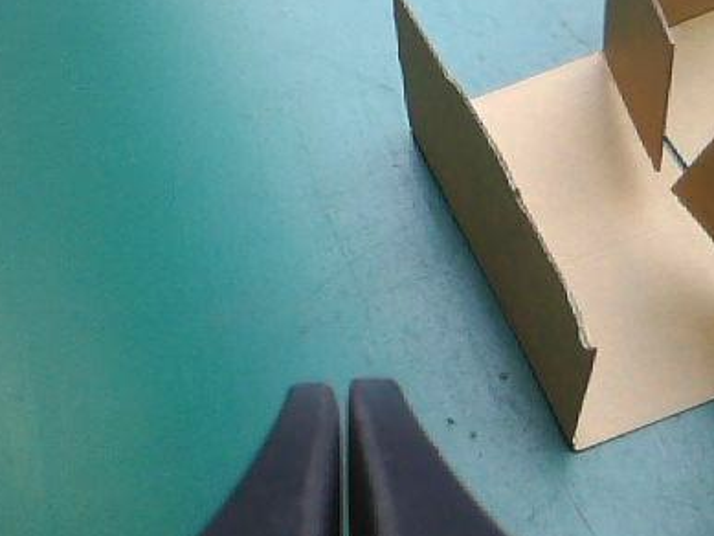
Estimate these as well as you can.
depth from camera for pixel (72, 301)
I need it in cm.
43.2
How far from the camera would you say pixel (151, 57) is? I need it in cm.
50.0
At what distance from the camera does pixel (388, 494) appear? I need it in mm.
89
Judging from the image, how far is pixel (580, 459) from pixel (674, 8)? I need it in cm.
23.1
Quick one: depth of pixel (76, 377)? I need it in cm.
41.3
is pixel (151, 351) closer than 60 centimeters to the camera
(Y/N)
Y
